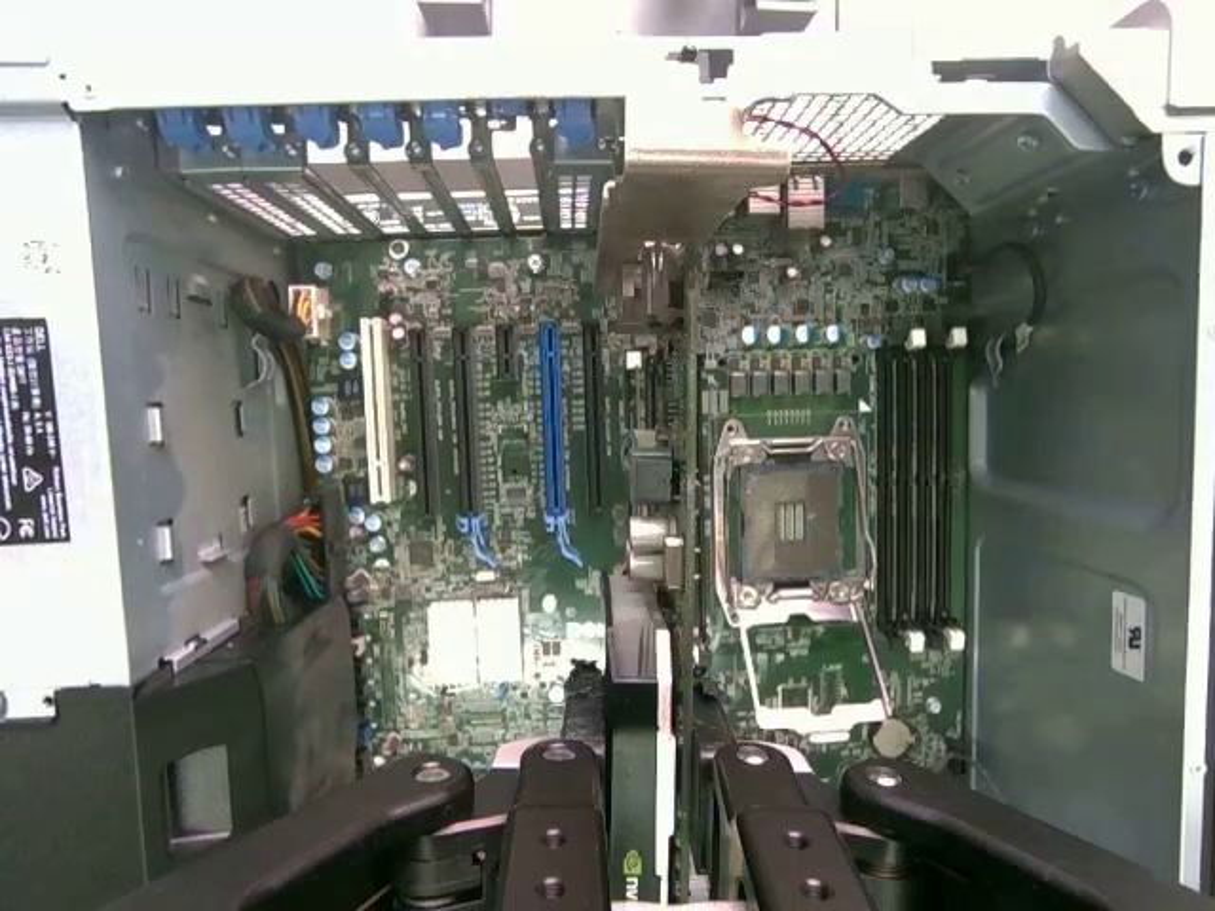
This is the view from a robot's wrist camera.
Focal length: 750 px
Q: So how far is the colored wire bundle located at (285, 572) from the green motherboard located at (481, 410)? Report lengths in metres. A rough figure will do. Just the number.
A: 0.11
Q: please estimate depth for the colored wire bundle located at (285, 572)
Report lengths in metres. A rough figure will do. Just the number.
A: 0.31
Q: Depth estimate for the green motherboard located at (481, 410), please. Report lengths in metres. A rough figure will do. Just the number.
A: 0.36
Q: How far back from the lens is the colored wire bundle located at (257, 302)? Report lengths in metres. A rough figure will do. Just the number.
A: 0.29
